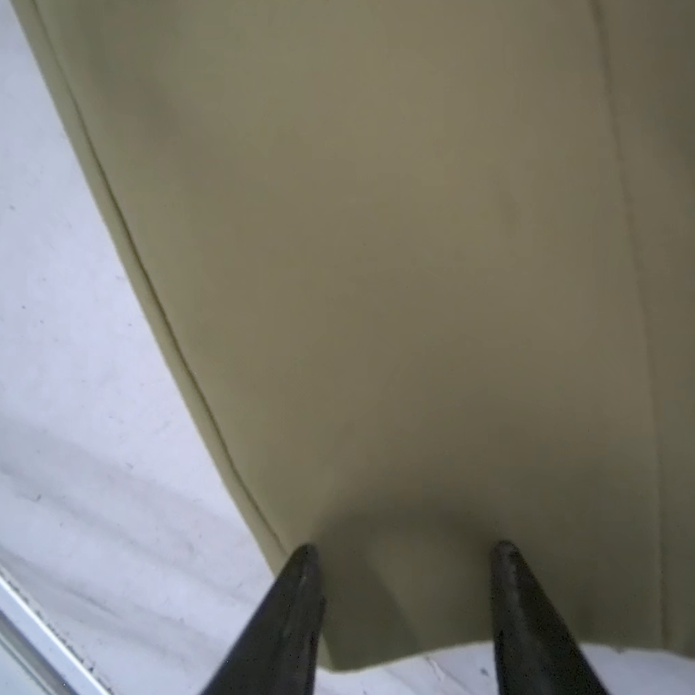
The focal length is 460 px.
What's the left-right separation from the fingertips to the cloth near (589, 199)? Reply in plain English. The arm's lateral step to align the jaws with the cloth is 1.3 inches right.
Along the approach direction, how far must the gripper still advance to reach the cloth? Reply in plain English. Ignoring sideways offset, the cloth is ahead of the fingertips along the tool axis by 0.9 inches.
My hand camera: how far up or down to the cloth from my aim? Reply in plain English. In gripper coordinates, the vertical delta from the gripper's pointing axis to the cloth is 2.6 inches up.
